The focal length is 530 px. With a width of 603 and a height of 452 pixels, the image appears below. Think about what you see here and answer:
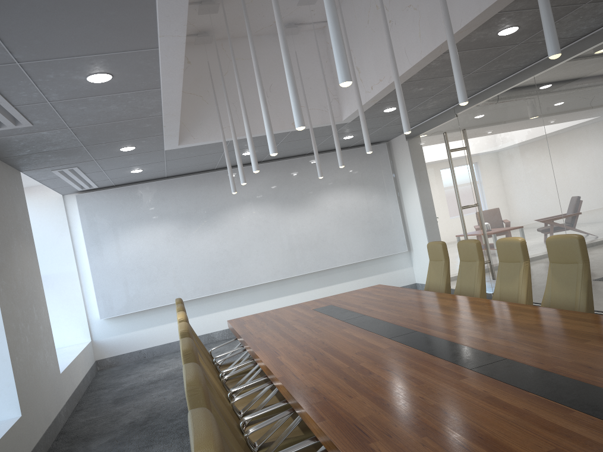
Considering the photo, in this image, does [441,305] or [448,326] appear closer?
[448,326]

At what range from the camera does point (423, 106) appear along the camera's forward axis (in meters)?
8.64

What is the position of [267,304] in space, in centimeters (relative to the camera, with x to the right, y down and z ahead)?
(-72, 166, 1118)

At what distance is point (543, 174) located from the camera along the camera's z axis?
7380 millimetres

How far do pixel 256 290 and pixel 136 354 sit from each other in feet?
8.88

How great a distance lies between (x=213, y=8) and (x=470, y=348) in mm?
5222

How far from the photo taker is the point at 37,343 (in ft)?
21.6

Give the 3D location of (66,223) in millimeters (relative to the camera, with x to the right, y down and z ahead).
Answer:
(-4574, -58, 10278)

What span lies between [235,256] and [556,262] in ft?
23.1

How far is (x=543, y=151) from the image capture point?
7.30 meters

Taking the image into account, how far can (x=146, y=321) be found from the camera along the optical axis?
1058cm

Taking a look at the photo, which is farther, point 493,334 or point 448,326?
point 448,326

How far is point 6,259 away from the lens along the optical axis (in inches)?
236

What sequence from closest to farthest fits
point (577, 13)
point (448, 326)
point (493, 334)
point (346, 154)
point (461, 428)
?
point (461, 428), point (493, 334), point (448, 326), point (577, 13), point (346, 154)

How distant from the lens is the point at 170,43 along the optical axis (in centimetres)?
395

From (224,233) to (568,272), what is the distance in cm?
728

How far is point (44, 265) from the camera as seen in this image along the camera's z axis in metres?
10.1

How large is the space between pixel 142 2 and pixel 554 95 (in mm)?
5648

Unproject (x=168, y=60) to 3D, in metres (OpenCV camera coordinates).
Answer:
(-1.09, -1.35, 4.31)

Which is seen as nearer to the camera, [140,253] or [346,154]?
[140,253]

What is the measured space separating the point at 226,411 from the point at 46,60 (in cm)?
286

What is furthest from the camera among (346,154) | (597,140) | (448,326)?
(346,154)

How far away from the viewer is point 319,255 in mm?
11304
